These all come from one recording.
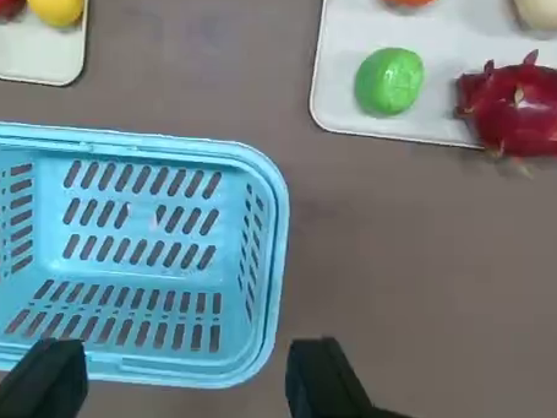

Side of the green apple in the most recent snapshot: right.
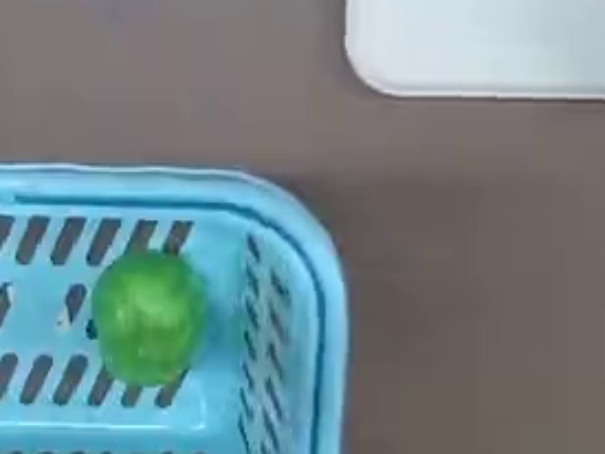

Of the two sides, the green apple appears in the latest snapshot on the left.
